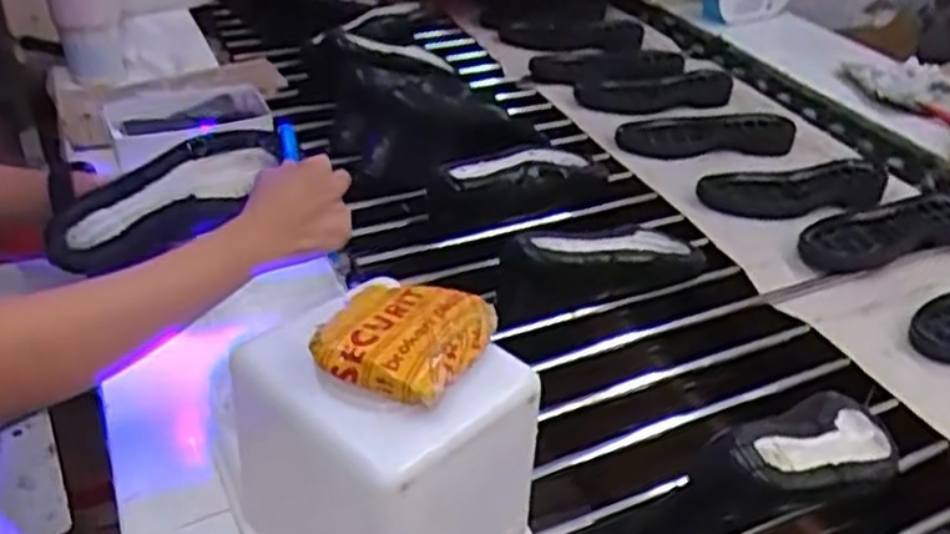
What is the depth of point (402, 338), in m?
0.51
